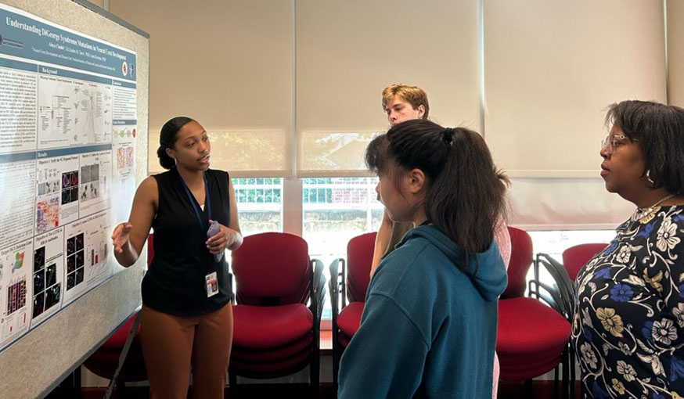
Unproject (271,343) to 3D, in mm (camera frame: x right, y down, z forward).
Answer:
(-371, 756, 2361)

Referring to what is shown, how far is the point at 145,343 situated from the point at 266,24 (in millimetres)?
2118

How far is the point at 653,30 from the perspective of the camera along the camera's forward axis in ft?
10.2

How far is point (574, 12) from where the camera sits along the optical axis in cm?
306

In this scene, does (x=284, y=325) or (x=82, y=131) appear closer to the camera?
(x=82, y=131)

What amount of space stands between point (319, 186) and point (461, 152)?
2.28 m

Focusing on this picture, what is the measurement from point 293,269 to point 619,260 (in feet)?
6.35

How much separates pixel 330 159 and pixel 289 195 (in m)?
0.39

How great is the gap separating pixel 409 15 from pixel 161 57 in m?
1.67

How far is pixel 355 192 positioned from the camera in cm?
314

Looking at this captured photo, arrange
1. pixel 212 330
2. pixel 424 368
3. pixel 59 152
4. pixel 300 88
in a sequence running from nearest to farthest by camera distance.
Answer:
pixel 424 368
pixel 59 152
pixel 212 330
pixel 300 88

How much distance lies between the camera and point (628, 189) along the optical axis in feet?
4.30

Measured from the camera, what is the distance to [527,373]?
236 cm

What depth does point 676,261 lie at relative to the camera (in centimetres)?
111

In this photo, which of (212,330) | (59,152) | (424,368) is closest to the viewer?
(424,368)

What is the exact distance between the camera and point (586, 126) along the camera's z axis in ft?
10.1

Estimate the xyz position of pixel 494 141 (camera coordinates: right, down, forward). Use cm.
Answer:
(104, -39, 307)

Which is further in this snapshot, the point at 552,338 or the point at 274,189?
the point at 274,189

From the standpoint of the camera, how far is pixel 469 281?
0.88m

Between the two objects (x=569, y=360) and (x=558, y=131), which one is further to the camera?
(x=558, y=131)

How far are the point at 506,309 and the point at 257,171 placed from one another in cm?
177

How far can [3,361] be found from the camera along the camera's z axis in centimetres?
113

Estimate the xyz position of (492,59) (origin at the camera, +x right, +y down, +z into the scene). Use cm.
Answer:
(102, -94, 305)
